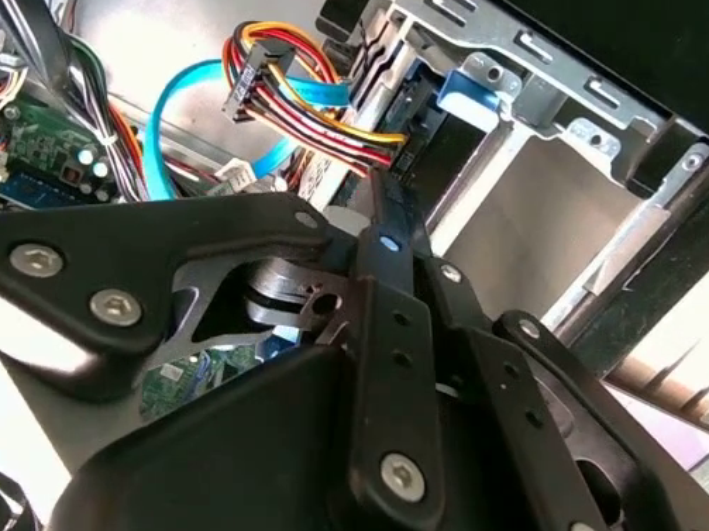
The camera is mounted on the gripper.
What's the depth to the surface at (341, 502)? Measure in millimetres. 63
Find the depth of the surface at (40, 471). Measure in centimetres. 6.6
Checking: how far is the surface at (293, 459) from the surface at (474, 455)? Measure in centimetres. 2.9
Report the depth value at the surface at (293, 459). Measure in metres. 0.069
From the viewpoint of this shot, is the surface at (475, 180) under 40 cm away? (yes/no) Yes.
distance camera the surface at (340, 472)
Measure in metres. 0.066
